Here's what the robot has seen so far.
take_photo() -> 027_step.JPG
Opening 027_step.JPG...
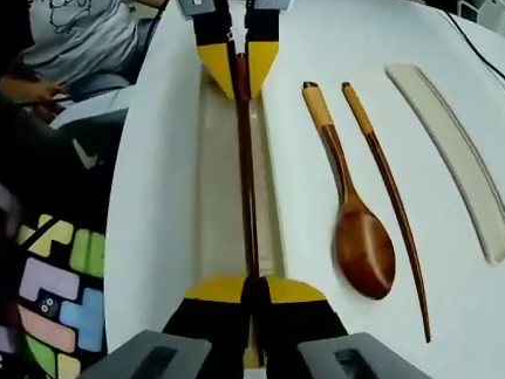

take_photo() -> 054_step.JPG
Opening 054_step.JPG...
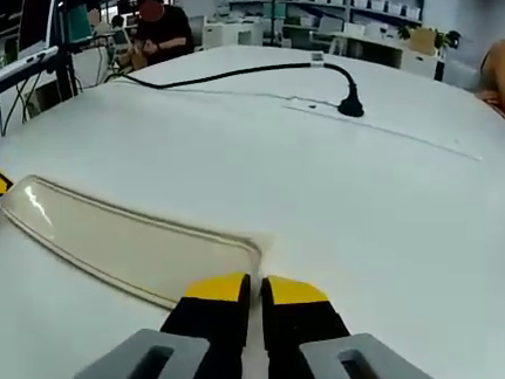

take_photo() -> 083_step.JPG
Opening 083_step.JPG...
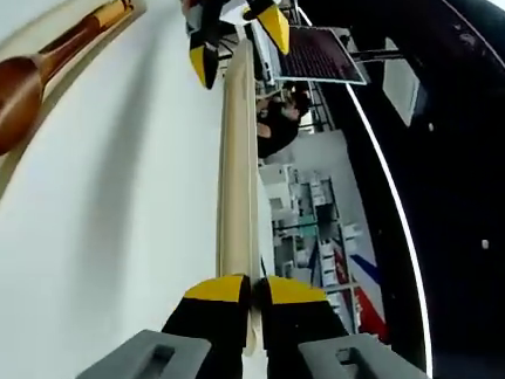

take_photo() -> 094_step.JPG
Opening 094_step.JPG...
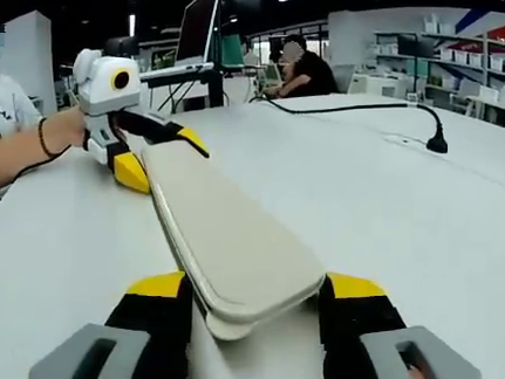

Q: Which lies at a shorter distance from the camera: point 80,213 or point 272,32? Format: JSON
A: {"estimate": "point 80,213"}
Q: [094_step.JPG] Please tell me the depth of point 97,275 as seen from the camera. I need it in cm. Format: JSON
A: {"estimate_cm": 12.8}
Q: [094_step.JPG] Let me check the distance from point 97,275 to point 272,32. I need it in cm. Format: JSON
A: {"estimate_cm": 623.1}
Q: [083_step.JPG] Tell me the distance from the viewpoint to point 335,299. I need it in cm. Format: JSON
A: {"estimate_cm": 421.6}
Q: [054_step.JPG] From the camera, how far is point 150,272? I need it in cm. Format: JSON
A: {"estimate_cm": 12.9}
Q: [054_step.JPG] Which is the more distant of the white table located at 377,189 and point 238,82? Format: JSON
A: {"estimate": "point 238,82"}
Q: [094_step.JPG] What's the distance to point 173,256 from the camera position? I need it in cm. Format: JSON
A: {"estimate_cm": 14.9}
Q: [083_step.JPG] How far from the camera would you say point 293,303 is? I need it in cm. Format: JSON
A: {"estimate_cm": 8.2}
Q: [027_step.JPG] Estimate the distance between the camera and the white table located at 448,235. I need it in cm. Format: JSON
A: {"estimate_cm": 14.6}
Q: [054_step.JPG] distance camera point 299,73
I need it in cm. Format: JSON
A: {"estimate_cm": 48.4}
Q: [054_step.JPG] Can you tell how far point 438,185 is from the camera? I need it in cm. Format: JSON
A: {"estimate_cm": 18.8}
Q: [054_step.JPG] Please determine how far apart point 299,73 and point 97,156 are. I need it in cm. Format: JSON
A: {"estimate_cm": 43.2}
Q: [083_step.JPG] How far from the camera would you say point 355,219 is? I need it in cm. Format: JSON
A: {"estimate_cm": 487.2}
